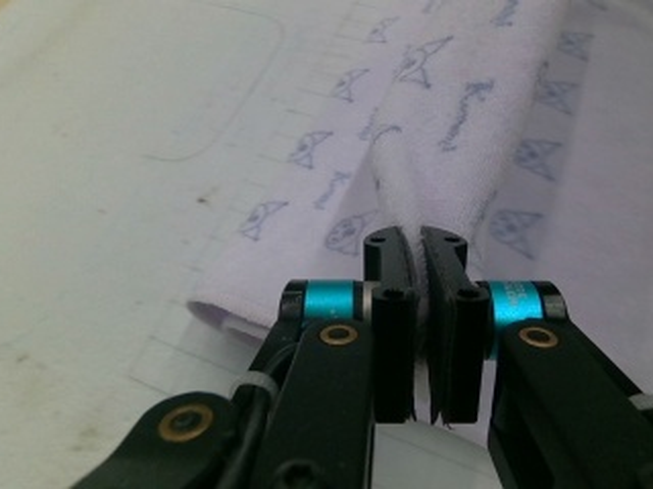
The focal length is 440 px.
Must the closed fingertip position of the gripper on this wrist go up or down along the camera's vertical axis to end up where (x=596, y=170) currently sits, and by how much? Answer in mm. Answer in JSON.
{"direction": "up", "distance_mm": 50}

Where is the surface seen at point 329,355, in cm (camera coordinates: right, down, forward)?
(0.1, 1.7, 6.7)

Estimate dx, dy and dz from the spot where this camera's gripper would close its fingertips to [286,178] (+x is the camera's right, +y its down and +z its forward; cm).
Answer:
(-4.2, -4.5, 14.2)

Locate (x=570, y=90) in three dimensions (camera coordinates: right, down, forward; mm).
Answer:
(157, -99, 270)

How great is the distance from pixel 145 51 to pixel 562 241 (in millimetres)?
304

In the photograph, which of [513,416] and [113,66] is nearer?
[513,416]

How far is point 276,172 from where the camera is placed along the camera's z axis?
10.23 inches

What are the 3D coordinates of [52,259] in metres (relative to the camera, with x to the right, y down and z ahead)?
(-0.145, 0.008, 0.249)

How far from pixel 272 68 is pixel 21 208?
17.3 centimetres

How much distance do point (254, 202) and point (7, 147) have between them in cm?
16.7

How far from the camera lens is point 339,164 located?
248mm

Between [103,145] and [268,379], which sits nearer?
[268,379]

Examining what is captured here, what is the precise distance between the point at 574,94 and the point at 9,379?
347 millimetres

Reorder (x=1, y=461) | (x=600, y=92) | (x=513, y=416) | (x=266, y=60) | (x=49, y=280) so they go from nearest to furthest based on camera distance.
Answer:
(x=513, y=416)
(x=1, y=461)
(x=49, y=280)
(x=600, y=92)
(x=266, y=60)

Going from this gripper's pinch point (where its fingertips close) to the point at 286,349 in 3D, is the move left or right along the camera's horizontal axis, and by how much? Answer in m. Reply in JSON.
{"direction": "left", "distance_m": 0.027}

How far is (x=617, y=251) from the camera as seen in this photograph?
214 mm

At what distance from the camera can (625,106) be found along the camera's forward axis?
10.22 inches

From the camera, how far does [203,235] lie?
9.65 inches

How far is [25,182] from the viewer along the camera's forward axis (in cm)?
27.7

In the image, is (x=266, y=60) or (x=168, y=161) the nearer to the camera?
(x=168, y=161)

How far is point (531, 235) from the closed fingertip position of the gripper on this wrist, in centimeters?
14.2

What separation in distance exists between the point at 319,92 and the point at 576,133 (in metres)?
0.162

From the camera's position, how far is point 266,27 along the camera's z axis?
326mm

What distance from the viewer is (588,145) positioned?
0.248 meters

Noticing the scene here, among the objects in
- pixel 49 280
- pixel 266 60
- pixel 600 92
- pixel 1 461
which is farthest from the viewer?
pixel 266 60

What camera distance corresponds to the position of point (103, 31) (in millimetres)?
342

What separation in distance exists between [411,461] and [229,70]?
0.264 metres
